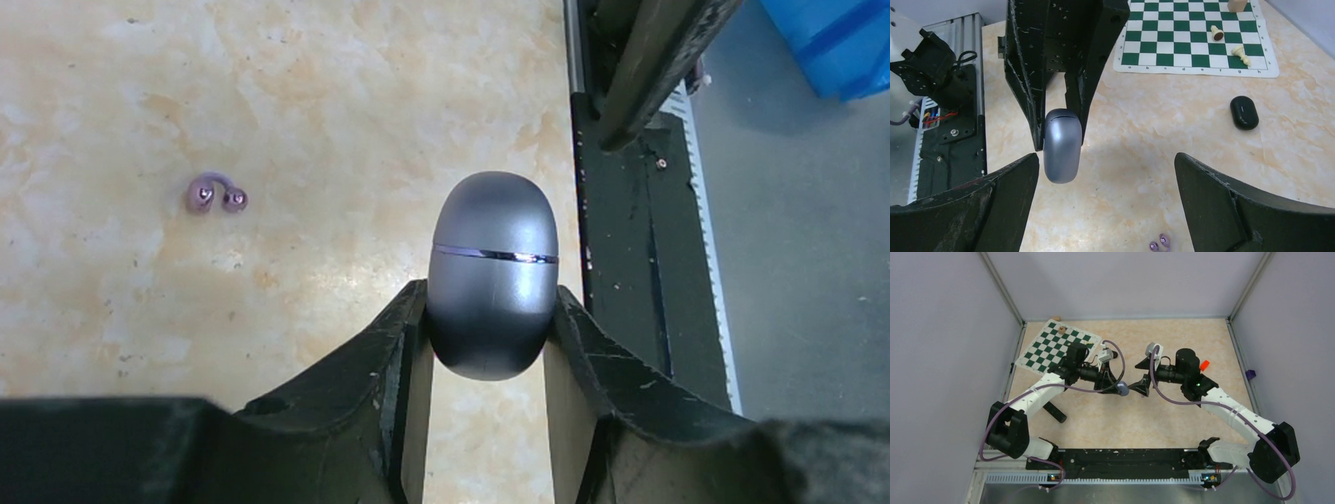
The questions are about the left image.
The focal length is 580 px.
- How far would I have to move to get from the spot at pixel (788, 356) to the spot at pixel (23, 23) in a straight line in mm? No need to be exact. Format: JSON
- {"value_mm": 560}
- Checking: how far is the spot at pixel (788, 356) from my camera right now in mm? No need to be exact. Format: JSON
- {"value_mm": 451}
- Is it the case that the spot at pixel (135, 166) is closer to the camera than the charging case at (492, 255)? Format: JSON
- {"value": false}
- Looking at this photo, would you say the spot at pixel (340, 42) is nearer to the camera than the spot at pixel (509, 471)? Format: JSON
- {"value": false}
